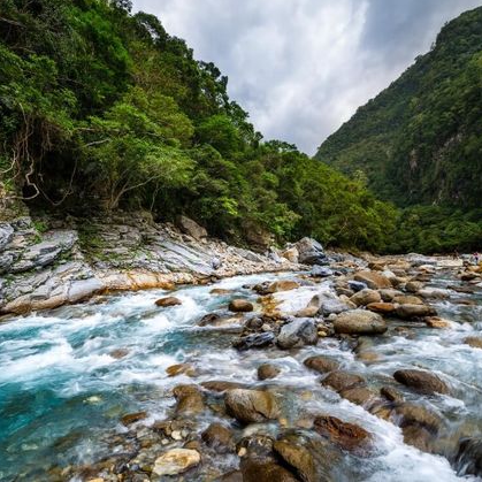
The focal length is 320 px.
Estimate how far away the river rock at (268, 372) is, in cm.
494.9
